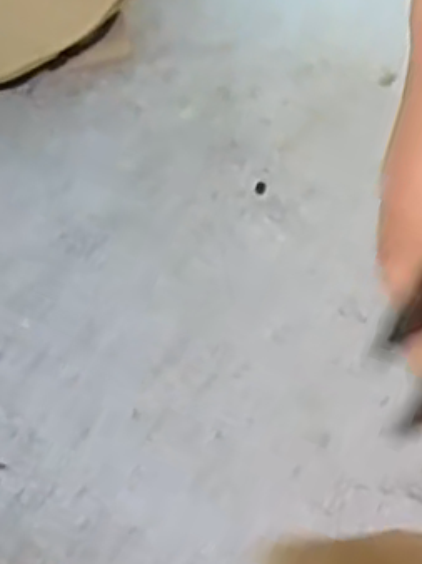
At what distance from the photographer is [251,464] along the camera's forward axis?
0.210m

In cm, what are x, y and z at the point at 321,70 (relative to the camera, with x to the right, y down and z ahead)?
(2.6, -5.0, 23.1)

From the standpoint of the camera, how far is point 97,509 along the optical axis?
212 millimetres

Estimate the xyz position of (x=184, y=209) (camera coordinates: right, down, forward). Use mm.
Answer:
(-6, -17, 226)

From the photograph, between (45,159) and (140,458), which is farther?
(45,159)

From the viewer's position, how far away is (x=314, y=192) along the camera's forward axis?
0.224 m

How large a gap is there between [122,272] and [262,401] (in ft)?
0.141

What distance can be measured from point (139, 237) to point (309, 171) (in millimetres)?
42

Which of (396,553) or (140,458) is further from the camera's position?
(140,458)

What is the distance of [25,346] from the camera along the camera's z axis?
224mm

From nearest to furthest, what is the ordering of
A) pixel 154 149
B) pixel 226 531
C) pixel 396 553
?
pixel 396 553
pixel 226 531
pixel 154 149

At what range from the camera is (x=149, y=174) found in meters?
0.230

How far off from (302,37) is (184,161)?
1.65 inches

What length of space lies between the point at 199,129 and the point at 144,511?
0.087 m

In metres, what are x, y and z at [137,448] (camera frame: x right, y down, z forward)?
(-0.015, 0.035, 0.214)

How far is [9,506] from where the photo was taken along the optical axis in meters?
0.214

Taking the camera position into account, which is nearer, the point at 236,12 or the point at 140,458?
the point at 140,458

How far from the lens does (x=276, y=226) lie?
223 millimetres

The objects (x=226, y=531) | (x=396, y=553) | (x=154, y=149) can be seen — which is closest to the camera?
(x=396, y=553)

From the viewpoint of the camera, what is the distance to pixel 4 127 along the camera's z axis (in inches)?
9.34

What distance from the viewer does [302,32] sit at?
0.771ft

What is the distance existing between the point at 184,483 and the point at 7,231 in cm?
7.1

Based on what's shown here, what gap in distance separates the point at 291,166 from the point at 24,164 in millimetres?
62
